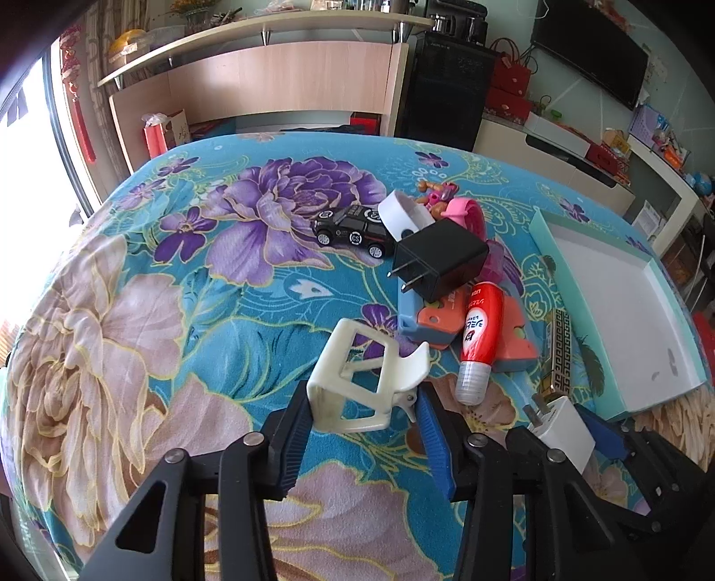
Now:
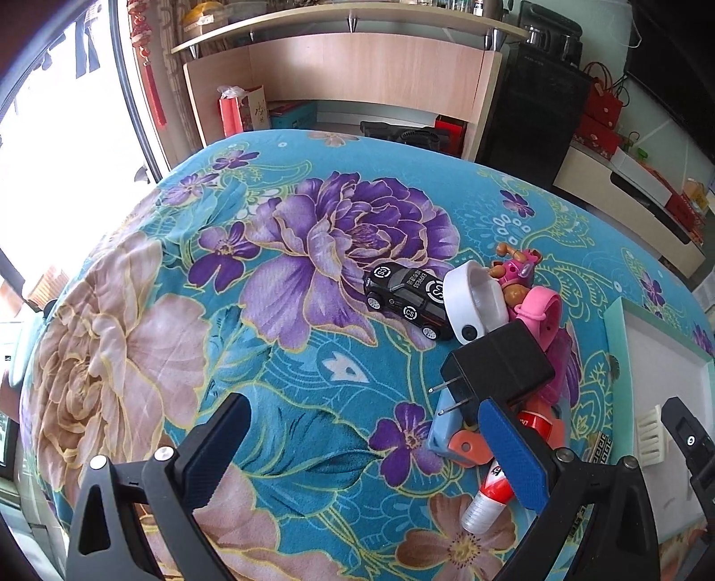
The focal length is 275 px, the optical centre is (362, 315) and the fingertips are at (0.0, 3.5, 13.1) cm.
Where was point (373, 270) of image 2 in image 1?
[318, 215]
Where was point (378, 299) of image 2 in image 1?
[327, 234]
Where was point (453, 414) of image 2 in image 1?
[414, 294]
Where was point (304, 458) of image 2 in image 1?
[290, 368]
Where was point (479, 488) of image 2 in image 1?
[459, 362]
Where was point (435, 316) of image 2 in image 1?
[377, 234]
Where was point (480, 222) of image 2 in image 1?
[401, 176]
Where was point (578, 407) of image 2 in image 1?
[527, 296]
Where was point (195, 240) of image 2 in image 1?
[157, 226]
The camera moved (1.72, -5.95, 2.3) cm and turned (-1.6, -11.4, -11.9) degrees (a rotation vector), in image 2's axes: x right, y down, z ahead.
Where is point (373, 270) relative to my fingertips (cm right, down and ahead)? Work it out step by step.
Same point in image 1: (318, 215)
Lens distortion: too large to triangulate
Estimated depth ~ 19.3 cm
Right of the camera = (x - centre x) * depth / focal length = (373 - 362) * 19.3 / 275 = 0.8 cm
Down from the camera = (y - centre y) * depth / focal length = (270 - 315) * 19.3 / 275 = -3.2 cm
Offset = (right, down, depth) - fingertips = (0.8, -3.2, 19.3) - (0.0, 3.5, 13.1) = (0.8, -6.7, 6.2) cm
If I closed now, would that point be between the fingertips? no
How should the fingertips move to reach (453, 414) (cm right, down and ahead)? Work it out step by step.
Same point in image 1: (414, 294)
Lens distortion: small
Without the rotation = (414, 294) rotated by (1.6, 11.4, 11.9) degrees = (478, 303)
Shift in y = 303 - 414 = -111 px
Pixels from centre = 303 - 315 = -12 px
Depth = (focal length * move down - pixels from centre * move ahead) / shift = (275 * (-5.95) - (-12) * 2.3) / (-111) = (-1636.25 - (-27.6)) / (-111) = -1608.65 / (-111) = 14.5 cm
Right of the camera ~ 5.2 cm
Down from the camera ~ 5.7 cm
Offset = (right, down, depth) - fingertips = (5.2, 5.7, 14.5) - (0.0, 3.5, 13.1) = (5.2, 2.2, 1.4) cm
If I closed now, would that point be between the fingertips? no
